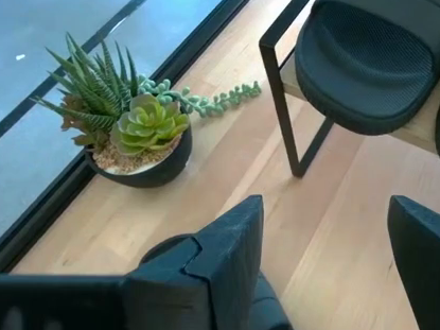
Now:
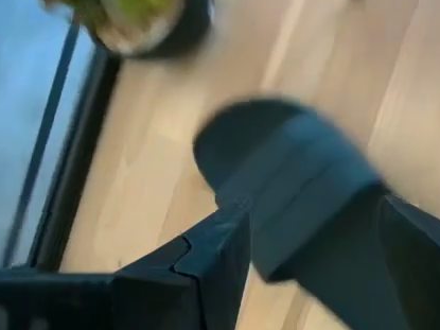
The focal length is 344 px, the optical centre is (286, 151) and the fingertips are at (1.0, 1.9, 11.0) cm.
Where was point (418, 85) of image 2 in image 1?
[329, 251]
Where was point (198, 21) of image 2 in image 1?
[176, 167]
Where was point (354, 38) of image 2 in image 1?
[288, 209]
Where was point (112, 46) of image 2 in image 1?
[102, 165]
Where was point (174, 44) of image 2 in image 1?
[154, 177]
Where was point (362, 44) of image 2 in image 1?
[293, 213]
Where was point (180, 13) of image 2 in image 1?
[165, 158]
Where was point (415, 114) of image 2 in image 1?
[322, 273]
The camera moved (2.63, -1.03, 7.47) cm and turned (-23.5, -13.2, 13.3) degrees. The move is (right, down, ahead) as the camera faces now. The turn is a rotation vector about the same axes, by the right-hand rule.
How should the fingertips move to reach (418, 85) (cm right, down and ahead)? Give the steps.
Same point in image 1: (329, 251)
Lens distortion: small
Without the rotation = (329, 251) rotated by (23.5, 13.2, -13.3) degrees = (418, 87)
Disparity in y = 87 − 85 = 2 px, too small to triangulate
Depth by eye ≈ 22.8 cm
Right of the camera = (x − centre x) × depth ÷ focal length = (418 − 286) × 22.8 ÷ 344 = 8.7 cm
Down from the camera = (y − centre y) × depth ÷ focal length = (85 − 151) × 22.8 ÷ 344 = -4.4 cm
Offset = (right, down, depth) − fingertips = (8.7, -4.4, 22.8) − (1.0, 1.9, 11.0) = (7.7, -6.3, 11.8) cm
Between the fingers? no
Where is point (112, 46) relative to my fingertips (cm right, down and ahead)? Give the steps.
Same point in image 1: (102, 165)
Lens distortion: small
Without the rotation = (102, 165) rotated by (23.5, 13.2, -13.3) degrees = (180, 57)
Disparity in x = 180 − 112 = 68 px
Pixels from centre = 180 − 286 = -106 px
Depth = (focal length × move right − pixels from centre × move ahead) ÷ disparity = (344 × 2.63 − (-106) × 7.47) ÷ 68 = (904.72 − (-791.82)) ÷ 68 = 1696.54 ÷ 68 = 24.9 cm
Right of the camera ≈ -12.6 cm
Down from the camera ≈ -7.8 cm
Offset = (right, down, depth) − fingertips = (-12.6, -7.8, 24.9) − (1.0, 1.9, 11.0) = (-13.6, -9.7, 13.9) cm
Between the fingers? no
